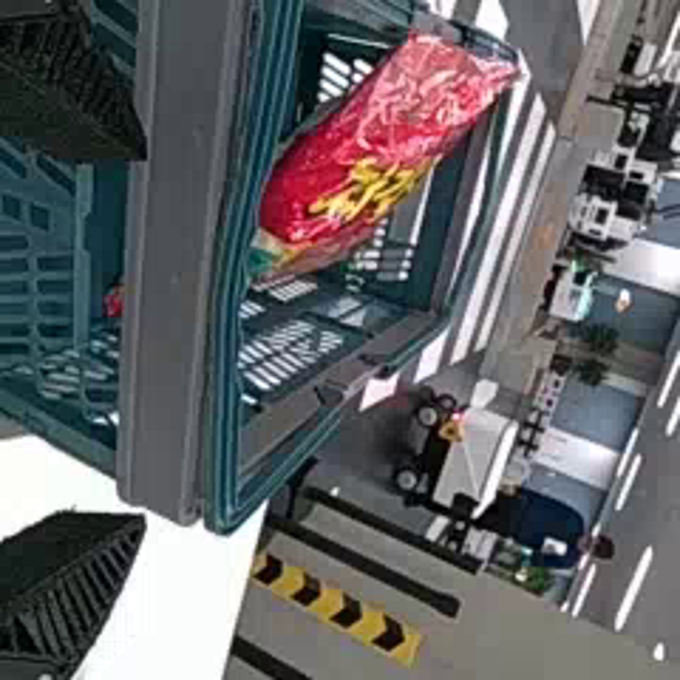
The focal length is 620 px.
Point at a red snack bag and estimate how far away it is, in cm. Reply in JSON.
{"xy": [355, 162], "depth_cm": 30.2}
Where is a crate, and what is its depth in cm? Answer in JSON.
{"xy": [191, 392], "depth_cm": 20.6}
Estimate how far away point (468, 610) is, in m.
2.685
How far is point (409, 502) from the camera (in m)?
5.158
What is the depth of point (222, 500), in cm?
22.5
